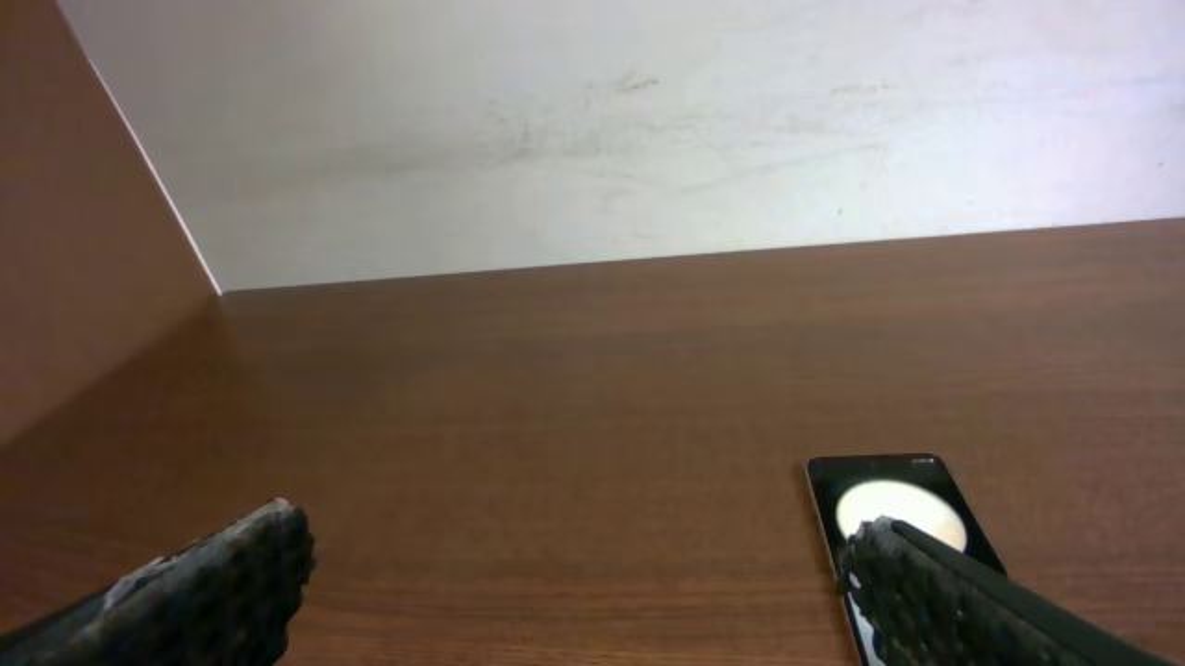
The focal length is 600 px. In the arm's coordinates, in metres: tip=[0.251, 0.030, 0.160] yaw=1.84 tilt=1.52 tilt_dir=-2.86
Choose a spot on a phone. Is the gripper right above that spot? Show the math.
Phone: at (898, 487)
Where the gripper would land: below the picture
Offset right in the picture ≈ 0.135 m
Offset up in the picture ≈ 0.167 m
Picture right, in the arm's axes = (cos(yaw), sin(yaw)) = (cos(1.84), sin(1.84)) = (-0.266, 0.964)
Picture up, in the arm's axes = (-sin(yaw), cos(yaw)) = (-0.964, -0.266)
Move = offset right * picture right + offset up * picture up = 0.135 * (-0.266, 0.964) + 0.167 * (-0.964, -0.266) = (-0.197, 0.086) m
Target = tip + move = (0.251, 0.030) + (-0.197, 0.086) = (0.054, 0.116) m
Distance to move = sqrt((-0.197)^2 + 0.086^2) = 0.215 m
Lined up (within 0.02 m)? 0.215 >= 0.02, so no
